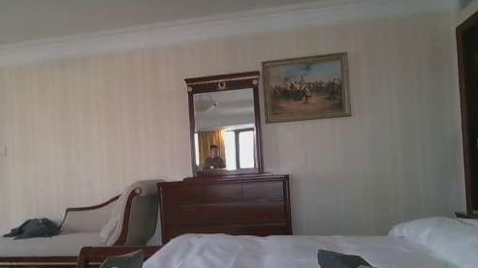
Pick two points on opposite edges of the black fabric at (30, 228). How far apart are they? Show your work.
Physical span: about 46.4 cm
Edge pixels: (10, 230), (58, 226)
Span in the image = sqrt((58 - 10)^2 + (230 - 226)^2) = 48 px
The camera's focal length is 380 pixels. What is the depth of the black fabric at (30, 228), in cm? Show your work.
Depth = focal length * physical span / span in the image = 380 * 46.4 / 48 = 367.3 cm
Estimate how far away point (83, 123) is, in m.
4.066
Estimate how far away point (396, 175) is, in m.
3.484
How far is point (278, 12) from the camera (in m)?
3.670
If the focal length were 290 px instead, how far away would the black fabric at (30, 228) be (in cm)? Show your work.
Depth = focal length * physical span / span in the image = 290 * 46.4 / 48 = 280.3 cm
